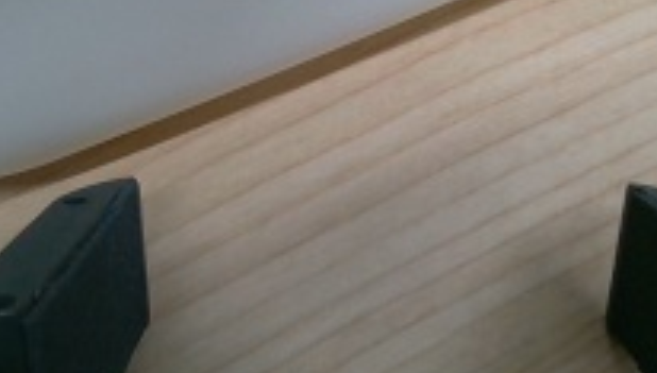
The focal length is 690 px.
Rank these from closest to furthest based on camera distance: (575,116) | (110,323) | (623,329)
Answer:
1. (110,323)
2. (623,329)
3. (575,116)

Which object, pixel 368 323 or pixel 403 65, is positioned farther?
pixel 403 65

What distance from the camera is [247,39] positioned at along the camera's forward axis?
0.106 metres

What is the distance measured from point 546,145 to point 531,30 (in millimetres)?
26

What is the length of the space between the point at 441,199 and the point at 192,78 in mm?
45

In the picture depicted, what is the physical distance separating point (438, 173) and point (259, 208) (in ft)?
0.102

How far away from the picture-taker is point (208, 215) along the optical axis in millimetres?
114

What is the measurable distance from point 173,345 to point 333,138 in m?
0.044

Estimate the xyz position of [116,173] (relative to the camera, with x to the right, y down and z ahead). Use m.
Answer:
(-0.036, -0.002, 0.117)

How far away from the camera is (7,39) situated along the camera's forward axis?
8.6 cm

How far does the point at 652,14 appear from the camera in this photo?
138 mm

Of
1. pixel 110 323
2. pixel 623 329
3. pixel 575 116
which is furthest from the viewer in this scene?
pixel 575 116

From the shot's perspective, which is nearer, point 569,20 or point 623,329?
point 623,329

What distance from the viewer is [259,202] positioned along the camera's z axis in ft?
0.380

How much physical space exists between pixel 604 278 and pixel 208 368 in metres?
0.064

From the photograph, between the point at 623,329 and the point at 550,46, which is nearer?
the point at 623,329

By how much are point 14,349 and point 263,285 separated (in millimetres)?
50

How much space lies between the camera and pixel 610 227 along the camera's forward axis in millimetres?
116

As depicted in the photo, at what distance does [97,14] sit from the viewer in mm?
89

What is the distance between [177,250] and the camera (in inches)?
4.37

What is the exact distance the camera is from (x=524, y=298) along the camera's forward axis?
0.110 meters

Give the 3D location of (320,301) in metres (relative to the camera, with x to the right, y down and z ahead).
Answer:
(-0.001, 0.018, 0.108)

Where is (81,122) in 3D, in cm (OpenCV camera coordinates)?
(-3.7, -1.0, 10.2)
